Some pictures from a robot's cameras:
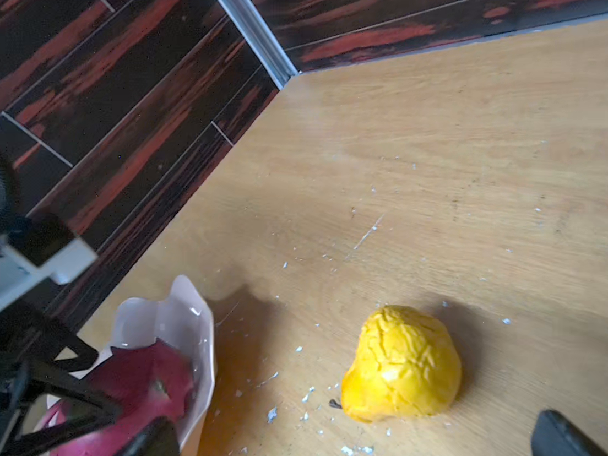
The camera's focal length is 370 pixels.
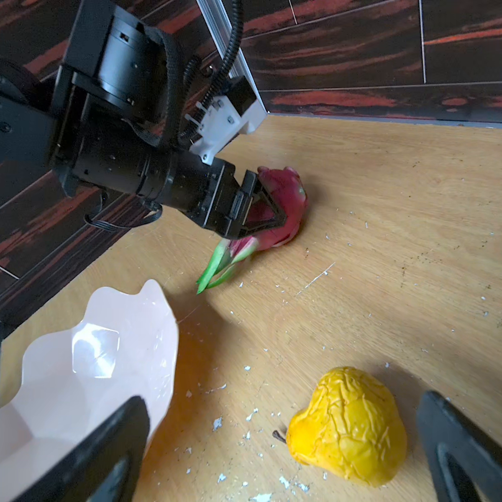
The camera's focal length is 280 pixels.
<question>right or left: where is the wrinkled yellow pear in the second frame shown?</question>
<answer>right</answer>
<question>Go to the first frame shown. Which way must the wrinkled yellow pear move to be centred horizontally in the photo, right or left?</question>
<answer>left</answer>
